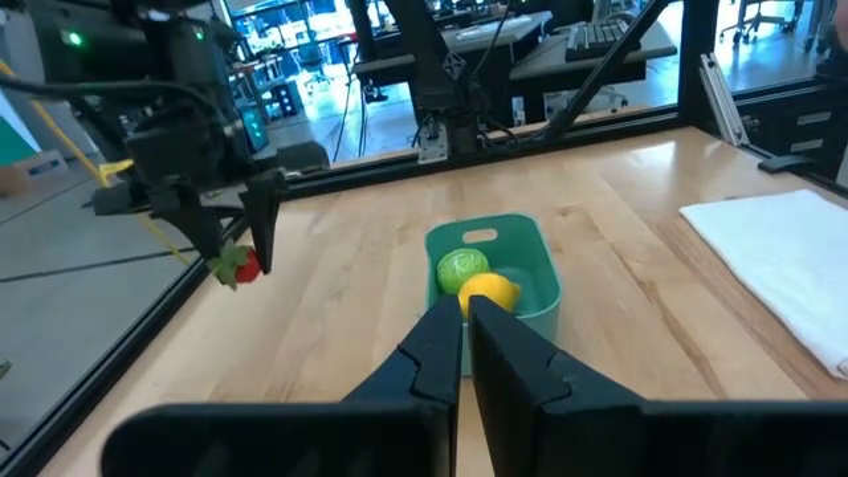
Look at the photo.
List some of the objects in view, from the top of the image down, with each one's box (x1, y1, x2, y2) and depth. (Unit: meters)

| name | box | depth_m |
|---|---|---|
| office chair | [719, 0, 803, 45] | 4.055 |
| black keyboard | [566, 20, 628, 61] | 1.002 |
| office chair | [297, 40, 330, 94] | 4.358 |
| black drawer cabinet | [743, 103, 848, 179] | 0.673 |
| cardboard box | [0, 150, 69, 197] | 4.651 |
| white cloth | [680, 191, 848, 380] | 0.359 |
| green plastic bin | [425, 213, 562, 376] | 0.412 |
| green lime | [437, 248, 490, 294] | 0.378 |

